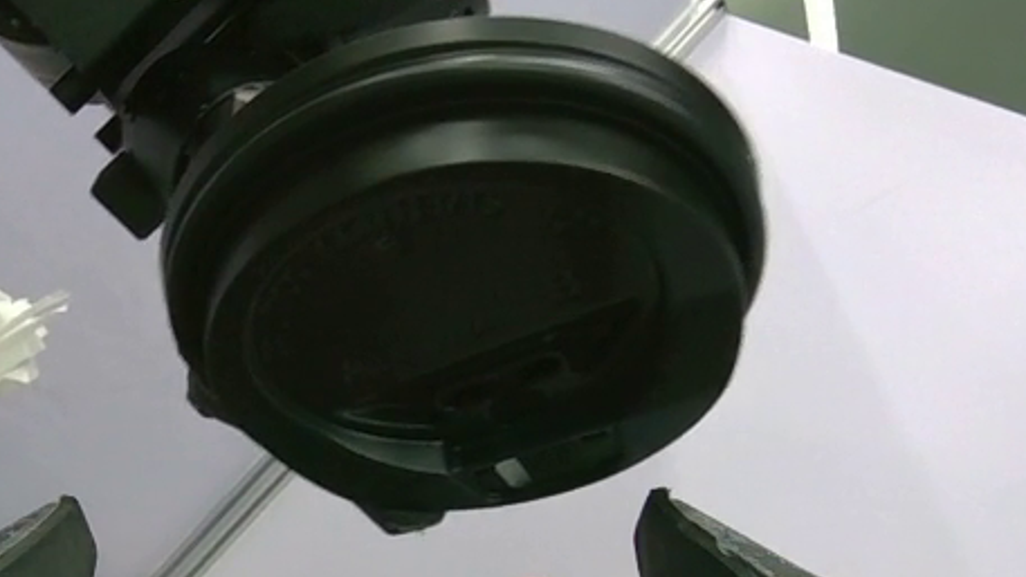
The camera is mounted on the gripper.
Exceeds 4 cm in width: the black lid?
yes
How far off is the black lid from whoever took this picture? Round it.
12 cm
